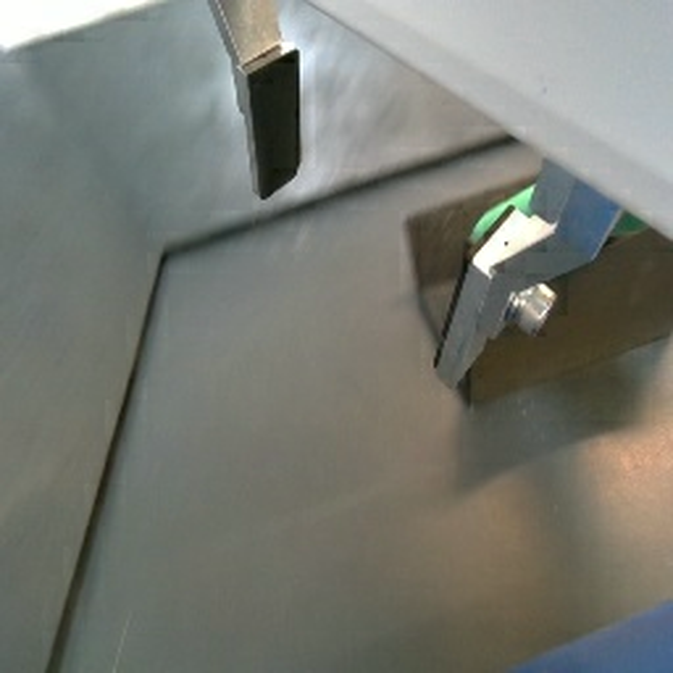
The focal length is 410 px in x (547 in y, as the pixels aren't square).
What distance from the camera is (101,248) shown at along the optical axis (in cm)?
33.8

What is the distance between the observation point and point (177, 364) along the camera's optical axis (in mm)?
297

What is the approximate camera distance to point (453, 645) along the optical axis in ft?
0.515

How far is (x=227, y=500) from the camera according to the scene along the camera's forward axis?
21.7 centimetres

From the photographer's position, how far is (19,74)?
0.391 m

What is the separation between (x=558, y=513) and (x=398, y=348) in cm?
11.3

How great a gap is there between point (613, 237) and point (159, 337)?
0.982ft

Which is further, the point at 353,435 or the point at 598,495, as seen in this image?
the point at 353,435

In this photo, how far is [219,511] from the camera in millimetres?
215

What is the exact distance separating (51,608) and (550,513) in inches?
8.97

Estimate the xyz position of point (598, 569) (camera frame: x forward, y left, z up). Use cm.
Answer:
(16.3, -10.8, -6.9)

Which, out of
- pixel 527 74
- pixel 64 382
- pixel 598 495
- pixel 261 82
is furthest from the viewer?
pixel 64 382

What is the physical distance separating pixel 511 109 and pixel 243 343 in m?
0.247

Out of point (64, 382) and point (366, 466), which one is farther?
point (64, 382)

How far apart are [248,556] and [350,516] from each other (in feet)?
0.168

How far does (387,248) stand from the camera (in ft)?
1.096

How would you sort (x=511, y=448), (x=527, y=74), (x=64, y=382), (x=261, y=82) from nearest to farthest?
1. (x=527, y=74)
2. (x=261, y=82)
3. (x=511, y=448)
4. (x=64, y=382)

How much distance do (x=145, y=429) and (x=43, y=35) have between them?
1.207ft

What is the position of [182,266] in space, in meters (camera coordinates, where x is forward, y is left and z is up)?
(0.385, 0.137, 0.051)

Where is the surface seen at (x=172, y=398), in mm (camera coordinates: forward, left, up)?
(276, 105, -30)

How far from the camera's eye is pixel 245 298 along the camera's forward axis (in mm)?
330

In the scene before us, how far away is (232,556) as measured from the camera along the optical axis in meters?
0.198

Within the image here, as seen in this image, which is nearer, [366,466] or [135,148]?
[366,466]
